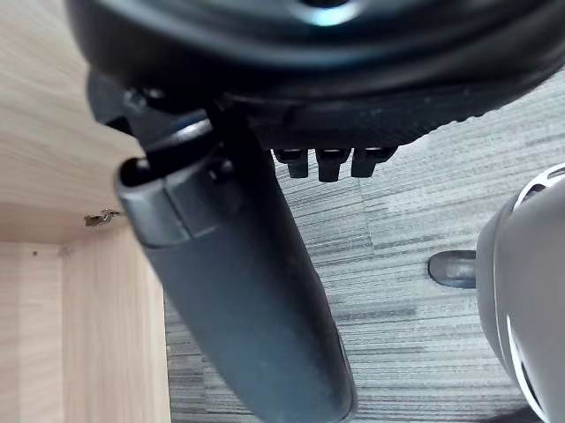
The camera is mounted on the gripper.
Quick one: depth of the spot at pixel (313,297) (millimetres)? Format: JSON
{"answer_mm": 69}

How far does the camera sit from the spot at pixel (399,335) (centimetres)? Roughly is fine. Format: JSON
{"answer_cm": 54}

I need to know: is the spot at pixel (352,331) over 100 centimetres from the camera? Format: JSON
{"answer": false}

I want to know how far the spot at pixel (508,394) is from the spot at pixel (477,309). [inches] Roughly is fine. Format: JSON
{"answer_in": 6}

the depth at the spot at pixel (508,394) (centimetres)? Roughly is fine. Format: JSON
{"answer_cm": 46}

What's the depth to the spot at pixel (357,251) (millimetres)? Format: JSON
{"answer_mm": 591}

